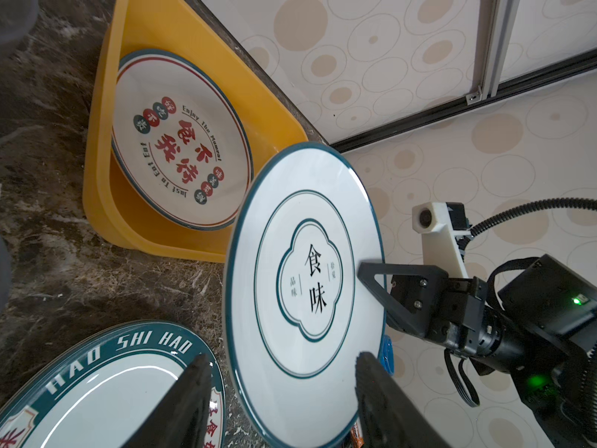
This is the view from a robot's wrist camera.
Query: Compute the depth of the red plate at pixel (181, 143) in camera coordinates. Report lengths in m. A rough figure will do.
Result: Somewhere near 0.29 metres.
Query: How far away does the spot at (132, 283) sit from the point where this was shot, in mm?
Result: 234 millimetres from the camera.
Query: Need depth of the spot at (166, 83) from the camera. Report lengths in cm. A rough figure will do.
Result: Depth: 28 centimetres.
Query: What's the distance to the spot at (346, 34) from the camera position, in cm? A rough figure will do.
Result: Its depth is about 52 centimetres.
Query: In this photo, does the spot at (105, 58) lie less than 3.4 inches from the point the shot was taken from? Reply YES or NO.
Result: NO
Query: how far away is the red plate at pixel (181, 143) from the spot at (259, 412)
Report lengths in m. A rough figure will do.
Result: Straight line: 0.27 metres.
